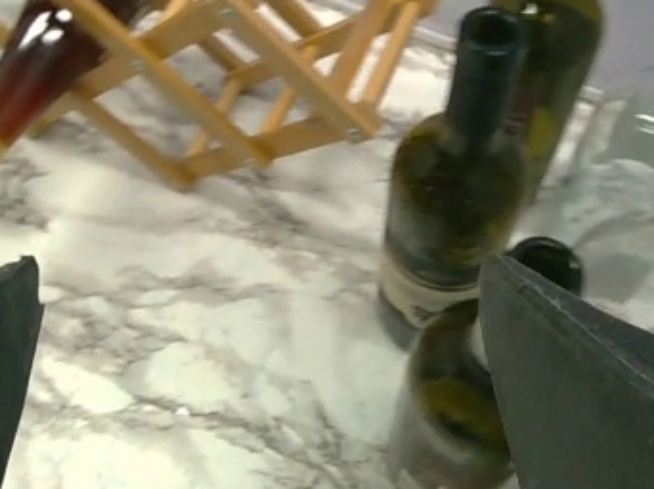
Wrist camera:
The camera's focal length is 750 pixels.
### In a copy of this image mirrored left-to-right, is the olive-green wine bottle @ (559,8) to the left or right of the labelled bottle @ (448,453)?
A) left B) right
A

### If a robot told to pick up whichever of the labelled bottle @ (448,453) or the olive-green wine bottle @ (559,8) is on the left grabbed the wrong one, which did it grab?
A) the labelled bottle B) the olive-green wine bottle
B

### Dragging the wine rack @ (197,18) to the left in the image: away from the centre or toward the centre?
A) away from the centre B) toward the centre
A

